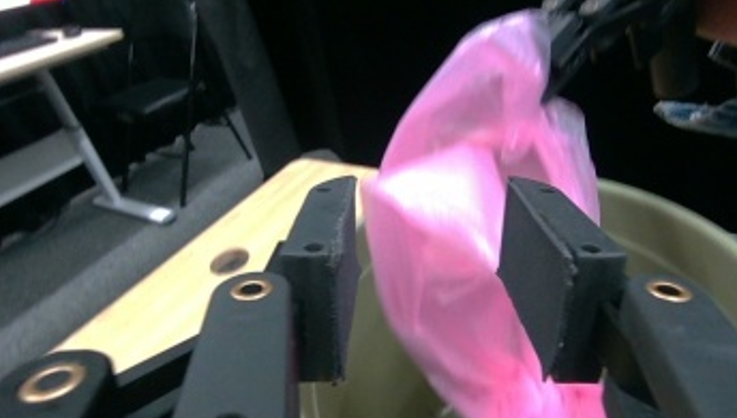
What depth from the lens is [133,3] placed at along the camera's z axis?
218.1cm

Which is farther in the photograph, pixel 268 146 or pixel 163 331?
pixel 268 146

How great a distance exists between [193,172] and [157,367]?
7.803ft

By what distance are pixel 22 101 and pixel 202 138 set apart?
0.853 metres

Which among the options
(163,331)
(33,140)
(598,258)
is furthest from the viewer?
(33,140)

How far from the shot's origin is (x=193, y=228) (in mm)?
1896

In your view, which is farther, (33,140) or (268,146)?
(33,140)

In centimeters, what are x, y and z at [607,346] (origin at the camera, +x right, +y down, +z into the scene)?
(3.9, 2.2, 7.3)

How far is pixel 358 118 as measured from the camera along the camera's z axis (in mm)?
1507

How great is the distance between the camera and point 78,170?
218.3 centimetres

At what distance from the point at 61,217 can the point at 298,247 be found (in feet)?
8.092

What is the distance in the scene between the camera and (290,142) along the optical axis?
5.664 feet

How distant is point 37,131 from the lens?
6.450 feet

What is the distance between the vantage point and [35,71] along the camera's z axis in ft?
4.861

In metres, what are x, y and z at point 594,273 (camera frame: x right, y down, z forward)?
(0.037, 0.010, 0.073)

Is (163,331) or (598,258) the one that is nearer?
(598,258)

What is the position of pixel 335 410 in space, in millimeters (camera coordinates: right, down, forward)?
(-17, 106, 244)

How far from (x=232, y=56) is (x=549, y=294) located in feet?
5.250

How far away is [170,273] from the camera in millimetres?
592

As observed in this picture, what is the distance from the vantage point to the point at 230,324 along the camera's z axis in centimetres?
6.5

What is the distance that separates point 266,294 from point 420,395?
0.983ft

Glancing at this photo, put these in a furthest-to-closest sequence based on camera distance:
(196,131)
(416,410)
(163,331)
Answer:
(196,131) → (163,331) → (416,410)

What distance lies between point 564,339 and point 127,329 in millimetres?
546
